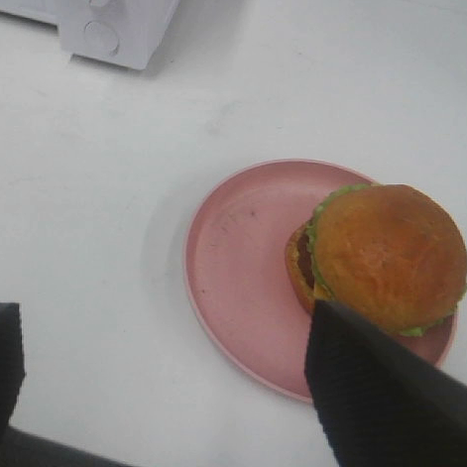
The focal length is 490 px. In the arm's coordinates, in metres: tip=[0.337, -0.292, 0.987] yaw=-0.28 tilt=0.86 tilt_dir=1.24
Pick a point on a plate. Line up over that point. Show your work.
Plate: at (239, 264)
Spot straight below the gripper: (134, 427)
Offset right in the image: about 0.084 m
Offset up in the image: about 0.122 m
Image right, in the arm's axes = (cos(yaw), sin(yaw)) = (cos(-0.28), sin(-0.28)) = (0.961, -0.276)
Image up, in the arm's axes = (-sin(yaw), cos(yaw)) = (0.276, 0.961)
Move = offset right * image right + offset up * image up = 0.084 * (0.961, -0.276) + 0.122 * (0.276, 0.961) = (0.114, 0.094) m
New position = tip + move = (0.337, -0.292) + (0.114, 0.094) = (0.451, -0.198) m
Distance to move = sqrt(0.114^2 + 0.094^2) = 0.148 m
Lined up to begin with (within 0.02 m)? 0.148 >= 0.02, so no
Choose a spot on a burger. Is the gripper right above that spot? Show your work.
Burger: at (383, 257)
Spot straight below the gripper: (134, 427)
Offset right in the image: about 0.153 m
Offset up in the image: about 0.093 m
Image right, in the arm's axes = (cos(yaw), sin(yaw)) = (cos(-0.28), sin(-0.28)) = (0.961, -0.276)
Image up, in the arm's axes = (-sin(yaw), cos(yaw)) = (0.276, 0.961)
Move = offset right * image right + offset up * image up = 0.153 * (0.961, -0.276) + 0.093 * (0.276, 0.961) = (0.173, 0.047) m
New position = tip + move = (0.337, -0.292) + (0.173, 0.047) = (0.510, -0.245) m
Distance to move = sqrt(0.173^2 + 0.047^2) = 0.179 m
Lined up (within 0.02 m)? 0.179 >= 0.02, so no
